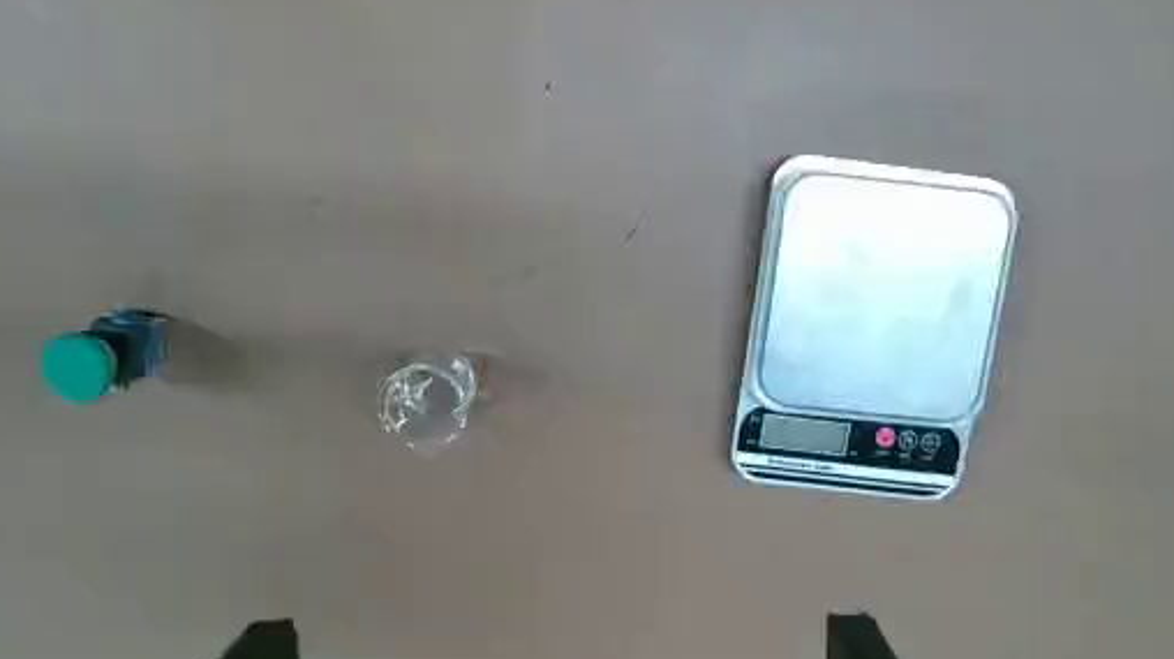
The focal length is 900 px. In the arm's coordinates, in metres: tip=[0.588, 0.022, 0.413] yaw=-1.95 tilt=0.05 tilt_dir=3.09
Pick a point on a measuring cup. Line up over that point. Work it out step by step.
Measuring cup: at (428, 403)
Spot straight below the gripper: (597, 288)
Offset right in the image ≈ -0.108 m
Offset up in the image ≈ -0.072 m
Image right, in the arm's axes = (cos(yaw), sin(yaw)) = (cos(-1.95), sin(-1.95)) = (-0.370, -0.929)
Image up, in the arm's axes = (-sin(yaw), cos(yaw)) = (0.929, -0.370)
Move = offset right * image right + offset up * image up = -0.108 * (-0.370, -0.929) + (-0.072) * (0.929, -0.370) = (-0.027, 0.127) m
New position = tip + move = (0.588, 0.022) + (-0.027, 0.127) = (0.561, 0.149) m
Length of the move = sqrt((-0.027)^2 + 0.127^2) = 0.130 m
Lined up already (within 0.02 m)? 0.130 >= 0.02, so no
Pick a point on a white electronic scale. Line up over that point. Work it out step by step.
White electronic scale: at (877, 324)
Spot straight below the gripper: (597, 288)
Offset right in the image ≈ 0.165 m
Offset up in the image ≈ -0.019 m
Image right, in the arm's axes = (cos(yaw), sin(yaw)) = (cos(-1.95), sin(-1.95)) = (-0.370, -0.929)
Image up, in the arm's axes = (-sin(yaw), cos(yaw)) = (0.929, -0.370)
Move = offset right * image right + offset up * image up = 0.165 * (-0.370, -0.929) + (-0.019) * (0.929, -0.370) = (-0.079, -0.146) m
New position = tip + move = (0.588, 0.022) + (-0.079, -0.146) = (0.509, -0.124) m
Length of the move = sqrt((-0.079)^2 + (-0.146)^2) = 0.166 m
Lined up already (within 0.02 m)? 0.166 >= 0.02, so no
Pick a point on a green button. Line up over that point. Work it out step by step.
Green button: at (84, 364)
Spot straight below the gripper: (597, 288)
Offset right in the image ≈ -0.278 m
Offset up in the image ≈ -0.027 m
Image right, in the arm's axes = (cos(yaw), sin(yaw)) = (cos(-1.95), sin(-1.95)) = (-0.370, -0.929)
Image up, in the arm's axes = (-sin(yaw), cos(yaw)) = (0.929, -0.370)
Move = offset right * image right + offset up * image up = -0.278 * (-0.370, -0.929) + (-0.027) * (0.929, -0.370) = (0.078, 0.268) m
New position = tip + move = (0.588, 0.022) + (0.078, 0.268) = (0.666, 0.290) m
Length of the move = sqrt(0.078^2 + 0.268^2) = 0.279 m
Lined up already (within 0.02 m)? 0.279 >= 0.02, so no
